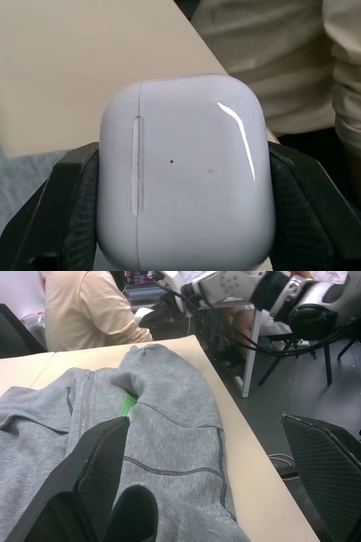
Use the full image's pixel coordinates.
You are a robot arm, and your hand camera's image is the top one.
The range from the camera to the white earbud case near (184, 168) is 7.9 cm.
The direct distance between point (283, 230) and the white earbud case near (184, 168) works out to 2.6 cm.
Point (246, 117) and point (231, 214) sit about 2.5 cm from each other.
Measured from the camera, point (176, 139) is 8.3 cm away.
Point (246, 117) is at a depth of 8.6 cm.
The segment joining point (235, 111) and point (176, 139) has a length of 1.7 cm.
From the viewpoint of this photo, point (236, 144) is 8.2 cm away.
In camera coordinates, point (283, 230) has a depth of 7.7 cm.
